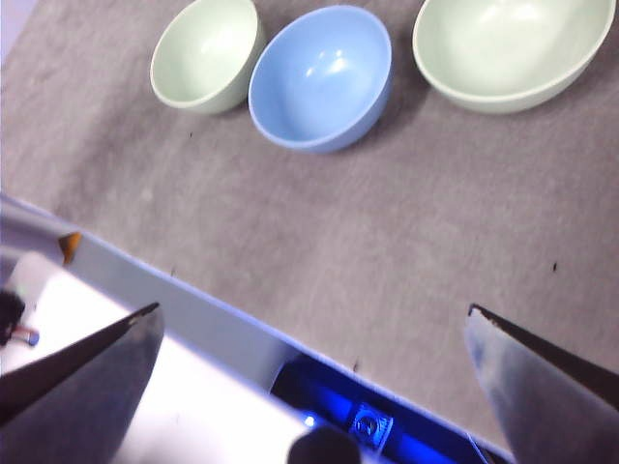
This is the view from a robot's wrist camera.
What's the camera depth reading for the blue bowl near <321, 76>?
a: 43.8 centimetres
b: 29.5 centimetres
a
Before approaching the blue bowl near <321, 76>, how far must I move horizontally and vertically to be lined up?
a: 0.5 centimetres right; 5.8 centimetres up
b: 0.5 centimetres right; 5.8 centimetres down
a
